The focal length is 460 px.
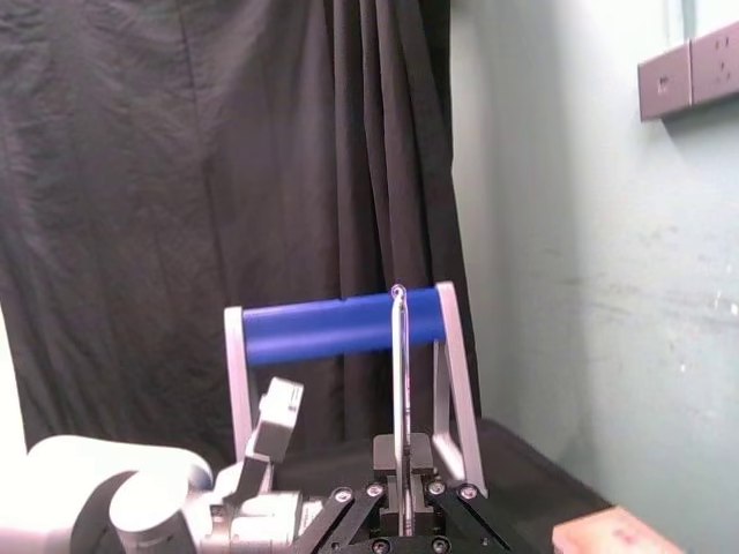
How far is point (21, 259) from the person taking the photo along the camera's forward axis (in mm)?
1287

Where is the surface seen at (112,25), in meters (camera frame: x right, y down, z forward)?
(-0.694, -0.687, 1.196)

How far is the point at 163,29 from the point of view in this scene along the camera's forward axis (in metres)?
1.189

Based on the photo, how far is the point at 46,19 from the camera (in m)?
1.210

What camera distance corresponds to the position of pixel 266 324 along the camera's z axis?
57.0 centimetres

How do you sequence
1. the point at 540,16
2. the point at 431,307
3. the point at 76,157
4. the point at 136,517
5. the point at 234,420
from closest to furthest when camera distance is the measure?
the point at 136,517, the point at 234,420, the point at 431,307, the point at 540,16, the point at 76,157

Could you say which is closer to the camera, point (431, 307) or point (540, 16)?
point (431, 307)

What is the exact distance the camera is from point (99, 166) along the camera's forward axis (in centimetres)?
124.1

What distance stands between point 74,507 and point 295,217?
0.921m

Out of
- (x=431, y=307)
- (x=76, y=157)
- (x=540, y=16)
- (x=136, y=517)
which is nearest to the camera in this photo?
(x=136, y=517)

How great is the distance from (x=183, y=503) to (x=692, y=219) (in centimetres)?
76.9

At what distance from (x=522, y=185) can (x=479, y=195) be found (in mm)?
213

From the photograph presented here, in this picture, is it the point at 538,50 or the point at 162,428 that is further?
the point at 162,428

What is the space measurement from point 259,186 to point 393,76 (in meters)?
0.487

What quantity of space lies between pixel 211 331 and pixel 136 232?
345 mm

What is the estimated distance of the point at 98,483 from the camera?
383 mm

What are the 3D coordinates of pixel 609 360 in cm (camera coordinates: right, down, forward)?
(46.8, 15.2, 90.0)

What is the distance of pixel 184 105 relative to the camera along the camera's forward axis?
3.957 ft

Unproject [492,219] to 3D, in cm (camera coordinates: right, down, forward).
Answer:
(32.8, -17.9, 125.8)

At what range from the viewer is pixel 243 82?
118.3 centimetres

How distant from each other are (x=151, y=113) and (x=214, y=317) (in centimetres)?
57.7

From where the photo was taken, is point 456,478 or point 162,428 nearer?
point 456,478

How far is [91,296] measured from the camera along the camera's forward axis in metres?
1.285
